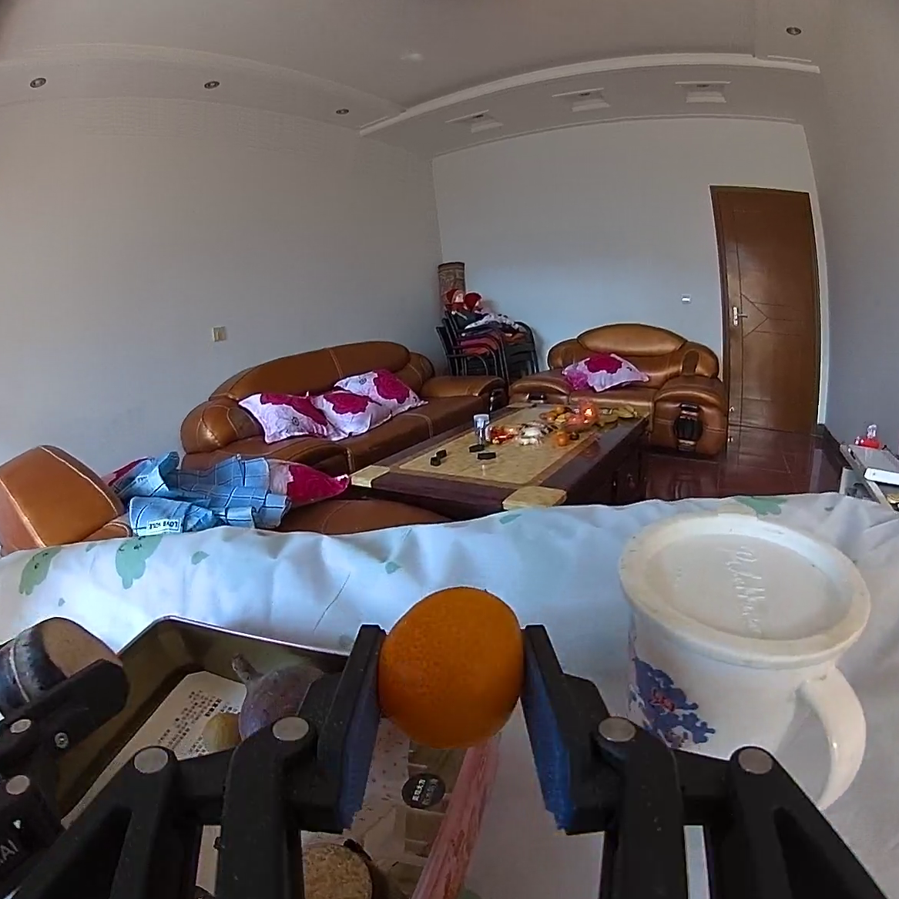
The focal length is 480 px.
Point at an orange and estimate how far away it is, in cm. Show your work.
Pixel: (453, 659)
Edges: (378, 668), (523, 668)
Span in the image = 523 - 378 = 145 px
Real span ~ 3.3 cm
Depth = focal length * real span / span in the image = 480 * 3.3 / 145 = 10.9 cm
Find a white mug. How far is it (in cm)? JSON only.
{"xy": [749, 610], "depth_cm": 13.2}
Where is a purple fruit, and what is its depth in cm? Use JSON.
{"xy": [278, 693], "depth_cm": 17.6}
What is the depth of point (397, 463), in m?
1.73
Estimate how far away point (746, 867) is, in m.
0.04
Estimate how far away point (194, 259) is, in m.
2.25
